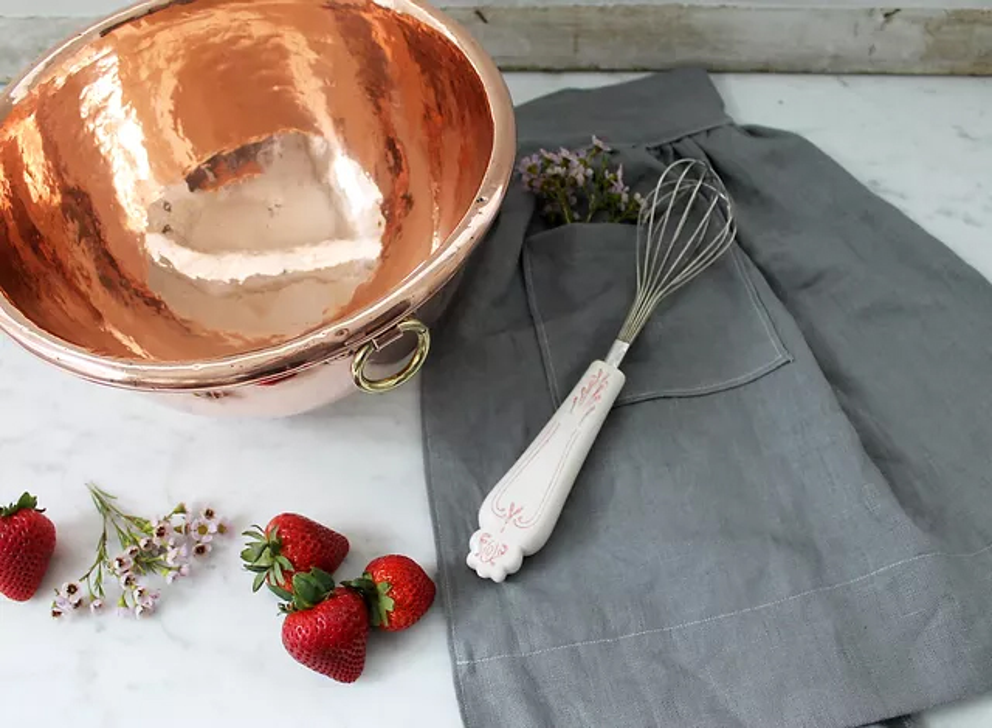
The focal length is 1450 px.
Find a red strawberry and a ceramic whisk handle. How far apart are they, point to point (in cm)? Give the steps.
Red strawberry: at (326, 626), depth: about 56.5 cm
Ceramic whisk handle: at (541, 477), depth: about 61.2 cm
Difference in the image plane: about 10.1 cm
Depth difference = 61.2 - 56.5 = 4.7 cm
Total distance = sqrt(difference in the image plane^2 + depth difference^2) = sqrt(10.1^2 + 4.7^2) = 11.1 cm
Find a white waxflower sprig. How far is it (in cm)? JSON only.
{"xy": [138, 556], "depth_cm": 61.0}
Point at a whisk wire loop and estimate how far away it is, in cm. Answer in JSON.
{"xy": [678, 236], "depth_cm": 70.4}
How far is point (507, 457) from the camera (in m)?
0.64
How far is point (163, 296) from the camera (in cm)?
69.5
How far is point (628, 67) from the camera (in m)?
0.82
